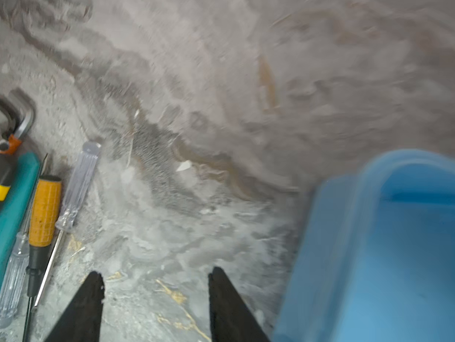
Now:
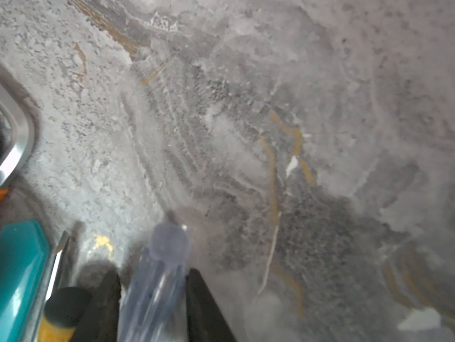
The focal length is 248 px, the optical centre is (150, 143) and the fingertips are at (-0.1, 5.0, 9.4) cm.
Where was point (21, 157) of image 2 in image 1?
[27, 124]
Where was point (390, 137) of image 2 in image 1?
[170, 97]
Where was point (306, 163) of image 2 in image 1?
[141, 112]
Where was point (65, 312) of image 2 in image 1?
[49, 177]
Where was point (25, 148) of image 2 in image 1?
[29, 121]
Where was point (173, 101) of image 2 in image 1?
[91, 94]
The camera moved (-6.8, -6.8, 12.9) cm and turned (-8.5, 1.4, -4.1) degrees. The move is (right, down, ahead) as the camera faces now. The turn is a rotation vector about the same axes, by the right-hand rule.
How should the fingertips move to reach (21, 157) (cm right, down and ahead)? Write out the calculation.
Same point in image 1: (27, 124)
Lens distortion: small
Corrected for the turn = (27, 124) rotated by (8.5, -1.4, 4.1) degrees = (19, 76)
Parallax in y = 76 − 157 = -81 px
Pixels from centre = 76 − 143 = -67 px
Depth = (focal length × move down − pixels from centre × move ahead) ÷ parallax = (248 × (-6.8) − (-67) × 12.9) ÷ (-81) = (-1686.4 − (-864.3)) ÷ (-81) = -822.1 ÷ (-81) = 10.1 cm
Right of the camera = (x − centre x) × depth ÷ focal length = (21 − 150) × 10.1 ÷ 248 = -5.3 cm
Down from the camera = (y − centre y) × depth ÷ focal length = (157 − 143) × 10.1 ÷ 248 = 0.6 cm
Offset = (right, down, depth) − fingertips = (-5.3, 0.6, 10.1) − (-0.1, 5.0, 9.4) = (-5.2, -4.4, 0.7) cm
Between the fingers? no
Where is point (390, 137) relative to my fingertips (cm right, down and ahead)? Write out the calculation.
Same point in image 1: (170, 97)
Lens distortion: small
Corrected for the turn = (170, 97) rotated by (8.5, -1.4, 4.1) degrees = (169, 59)
Parallax in x = 169 − 390 = -221 px
Pixels from centre = 169 − 150 = 19 px
Depth = (focal length × move right − pixels from centre × move ahead) ÷ parallax = (248 × (-6.8) − 19 × 12.9) ÷ (-221) = (-1686.4 − 245.1) ÷ (-221) = -1931.5 ÷ (-221) = 8.7 cm
Right of the camera = (x − centre x) × depth ÷ focal length = (390 − 150) × 8.7 ÷ 248 = 8.4 cm
Down from the camera = (y − centre y) × depth ÷ focal length = (137 − 143) × 8.7 ÷ 248 = -0.2 cm
Offset = (right, down, depth) − fingertips = (8.4, -0.2, 8.7) − (-0.1, 5.0, 9.4) = (8.5, -5.2, -0.7) cm
Between the fingers? no
